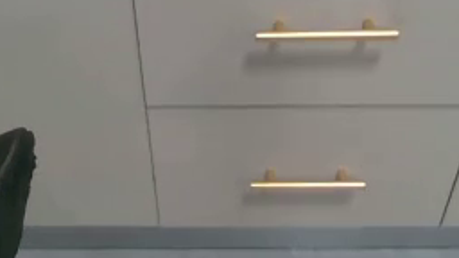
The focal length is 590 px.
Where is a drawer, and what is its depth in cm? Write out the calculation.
Location: (395, 147)
Edge pixels: (155, 166), (458, 166)
Span in the image = 458 - 155 = 303 px
Physical span ≈ 41.4 cm
Depth = focal length * physical span / span in the image = 590 * 41.4 / 303 = 80.6 cm
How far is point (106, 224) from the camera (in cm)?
89.0
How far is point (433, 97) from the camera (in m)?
0.72
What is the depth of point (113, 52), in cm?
67.3
